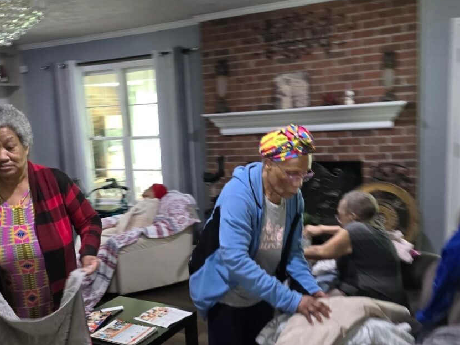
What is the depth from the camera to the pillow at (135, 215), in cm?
408.2
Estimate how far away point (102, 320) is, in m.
2.359
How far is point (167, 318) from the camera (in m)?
2.361
